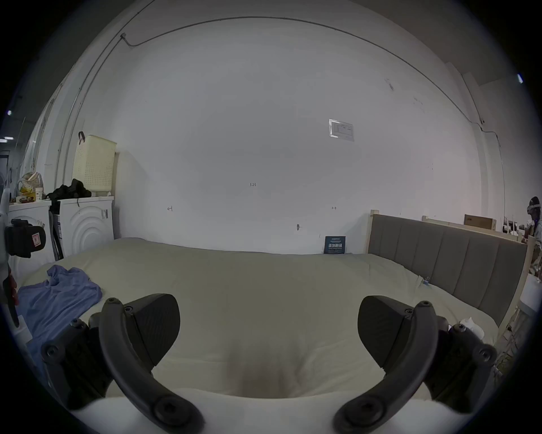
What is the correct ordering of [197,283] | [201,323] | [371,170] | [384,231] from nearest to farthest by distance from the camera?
1. [201,323]
2. [197,283]
3. [384,231]
4. [371,170]

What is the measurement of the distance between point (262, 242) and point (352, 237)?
71.0 centimetres

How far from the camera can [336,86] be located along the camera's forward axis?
3.361 ft

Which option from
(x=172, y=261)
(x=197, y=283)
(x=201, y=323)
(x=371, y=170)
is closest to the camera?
(x=201, y=323)

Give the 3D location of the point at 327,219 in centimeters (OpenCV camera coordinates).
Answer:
(42.1, 1.2, 114.7)

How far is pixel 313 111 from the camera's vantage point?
41.43 inches

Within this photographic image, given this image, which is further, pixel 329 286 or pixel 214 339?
pixel 329 286

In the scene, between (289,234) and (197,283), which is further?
(289,234)

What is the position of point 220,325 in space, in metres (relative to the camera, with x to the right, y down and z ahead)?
(-0.142, 0.301, 0.371)

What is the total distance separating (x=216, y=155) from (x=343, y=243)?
1.17m

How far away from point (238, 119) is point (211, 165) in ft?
1.30

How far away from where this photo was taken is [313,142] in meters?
1.08

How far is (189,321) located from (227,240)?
0.78 metres

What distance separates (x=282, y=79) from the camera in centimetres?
100.8

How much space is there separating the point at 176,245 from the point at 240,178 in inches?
28.47

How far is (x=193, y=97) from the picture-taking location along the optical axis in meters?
0.99

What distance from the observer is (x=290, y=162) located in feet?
3.58

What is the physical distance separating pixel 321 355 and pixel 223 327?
0.27m

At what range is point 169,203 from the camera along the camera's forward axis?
1079 millimetres

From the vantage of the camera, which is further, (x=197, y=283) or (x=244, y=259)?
(x=244, y=259)

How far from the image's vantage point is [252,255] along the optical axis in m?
1.02

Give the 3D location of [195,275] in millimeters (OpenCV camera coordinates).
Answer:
(-343, 263, 654)

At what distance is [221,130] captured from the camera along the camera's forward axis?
3.422 ft
